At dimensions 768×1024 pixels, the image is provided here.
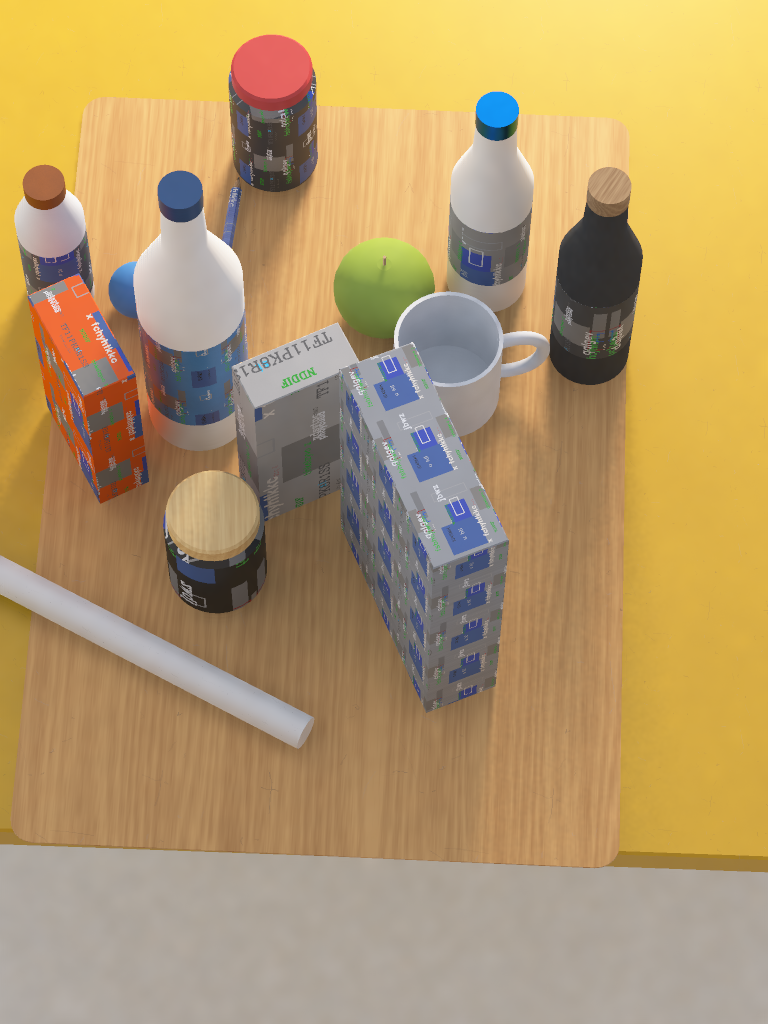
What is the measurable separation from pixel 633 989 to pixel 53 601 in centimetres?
107.7

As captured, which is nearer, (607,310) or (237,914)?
(607,310)

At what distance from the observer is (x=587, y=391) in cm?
244.0

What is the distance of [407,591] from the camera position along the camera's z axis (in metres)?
2.225

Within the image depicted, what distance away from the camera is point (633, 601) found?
2.366 m

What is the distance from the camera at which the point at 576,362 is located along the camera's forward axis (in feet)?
7.928

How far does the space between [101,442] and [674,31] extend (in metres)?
0.605

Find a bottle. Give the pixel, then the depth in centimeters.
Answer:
[51, 231], 235.9 centimeters

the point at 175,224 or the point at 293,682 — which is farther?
the point at 293,682

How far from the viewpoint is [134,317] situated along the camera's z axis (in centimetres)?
244.8

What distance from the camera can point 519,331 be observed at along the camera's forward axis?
7.825ft

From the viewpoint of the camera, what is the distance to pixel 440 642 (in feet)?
7.288

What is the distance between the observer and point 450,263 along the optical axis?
2443mm

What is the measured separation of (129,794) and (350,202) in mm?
510

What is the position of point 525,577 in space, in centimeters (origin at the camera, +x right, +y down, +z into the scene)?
(10.2, 4.7, 237.2)

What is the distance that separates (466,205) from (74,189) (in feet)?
1.127

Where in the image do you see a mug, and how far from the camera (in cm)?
(465,353), 244.9 cm

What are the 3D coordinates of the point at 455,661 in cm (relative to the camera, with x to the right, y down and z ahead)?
(4.9, 10.3, 226.2)

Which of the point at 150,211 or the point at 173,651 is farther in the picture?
the point at 150,211
